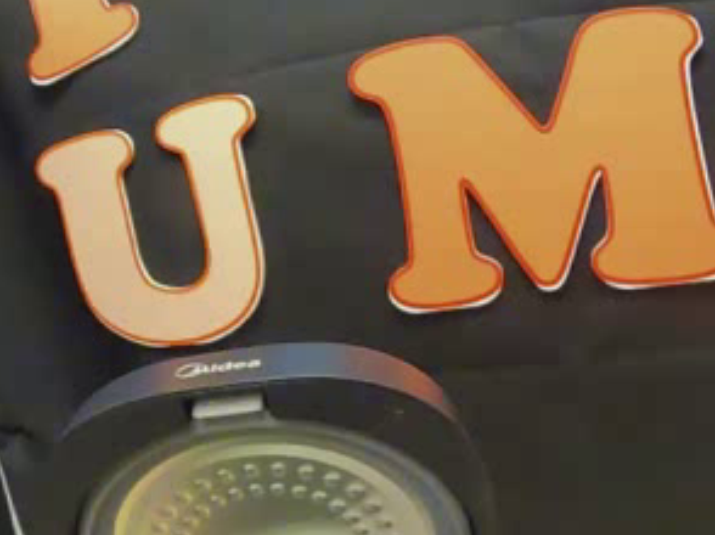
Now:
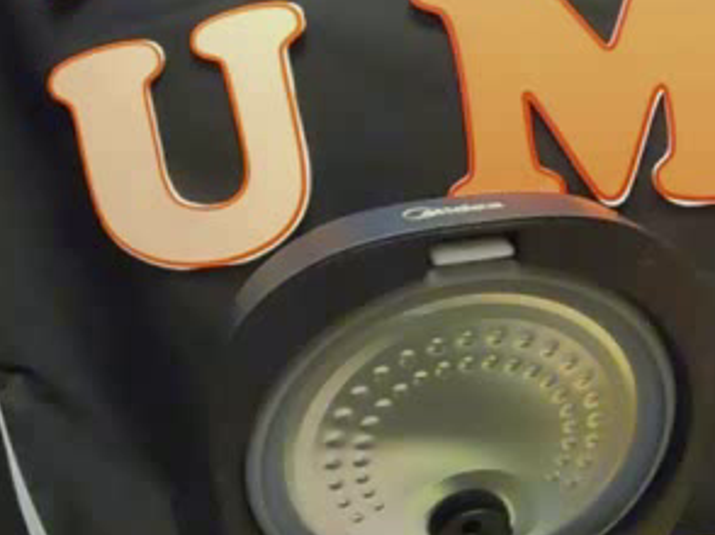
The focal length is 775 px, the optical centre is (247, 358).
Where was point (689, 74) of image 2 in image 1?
[629, 153]
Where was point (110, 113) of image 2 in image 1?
[89, 199]
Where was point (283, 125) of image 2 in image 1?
[238, 215]
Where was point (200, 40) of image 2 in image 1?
[163, 131]
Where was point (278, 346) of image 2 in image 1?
[84, 476]
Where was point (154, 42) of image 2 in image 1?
[124, 132]
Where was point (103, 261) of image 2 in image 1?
[90, 335]
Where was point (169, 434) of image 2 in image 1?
hidden
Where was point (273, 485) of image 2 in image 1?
out of view
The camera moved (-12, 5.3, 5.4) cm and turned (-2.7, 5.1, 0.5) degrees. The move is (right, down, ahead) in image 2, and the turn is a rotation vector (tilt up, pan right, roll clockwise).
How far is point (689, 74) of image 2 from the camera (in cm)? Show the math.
Same point in image 1: (629, 153)
Lens distortion: too large to triangulate
Estimated depth ≈ 59.9 cm
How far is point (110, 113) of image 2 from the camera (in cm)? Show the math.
Same point in image 1: (89, 199)
Lens distortion: too large to triangulate
Estimated depth ≈ 82.9 cm
